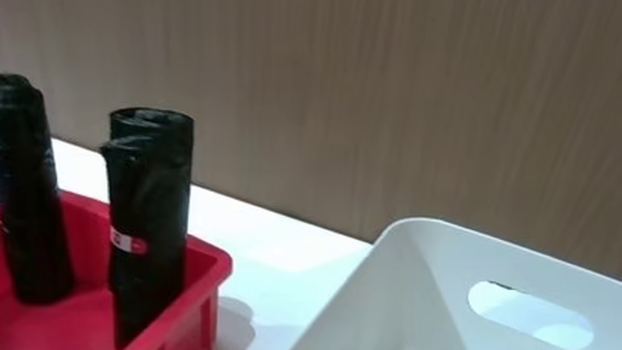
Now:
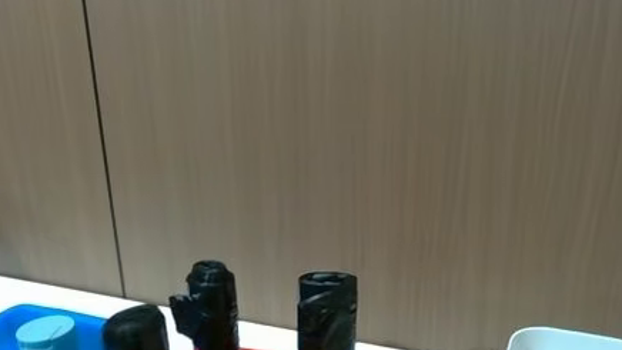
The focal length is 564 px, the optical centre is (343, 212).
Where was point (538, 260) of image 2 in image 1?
[467, 135]
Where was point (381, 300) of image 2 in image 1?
[280, 158]
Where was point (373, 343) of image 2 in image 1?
[268, 206]
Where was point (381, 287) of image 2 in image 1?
[281, 143]
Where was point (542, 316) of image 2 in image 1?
[462, 203]
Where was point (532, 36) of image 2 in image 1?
out of view
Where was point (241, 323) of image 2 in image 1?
hidden
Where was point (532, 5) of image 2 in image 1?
out of view
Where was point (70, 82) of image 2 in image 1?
out of view
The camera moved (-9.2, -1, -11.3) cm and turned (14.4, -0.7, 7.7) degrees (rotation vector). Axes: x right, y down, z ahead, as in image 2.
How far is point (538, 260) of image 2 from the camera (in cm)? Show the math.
Same point in image 1: (467, 135)
Lens distortion: small
Corrected for the turn = (467, 135) rotated by (-14.4, 0.7, -7.7) degrees = (472, 261)
Shift in x = 472 − 538 = -66 px
Pixels from centre = 472 − 343 = 129 px
Depth = (focal length × move right − pixels from centre × move ahead) / shift = (564 × (-9.2) − 129 × (-11.3)) / (-66) = (-5188.8 − (-1457.7)) / (-66) = -3731.1 / (-66) = 56.5 cm
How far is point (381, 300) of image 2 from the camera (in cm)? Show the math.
Same point in image 1: (280, 158)
Lens distortion: small
Corrected for the turn = (280, 158) rotated by (-14.4, 0.7, -7.7) degrees = (289, 309)
Shift in x = 289 − 381 = -92 px
Pixels from centre = 289 − 343 = -54 px
Depth = (focal length × move right − pixels from centre × move ahead) / shift = (564 × (-9.2) − (-54) × (-11.3)) / (-92) = (-5188.8 − 610.2) / (-92) = -5799 / (-92) = 63.0 cm
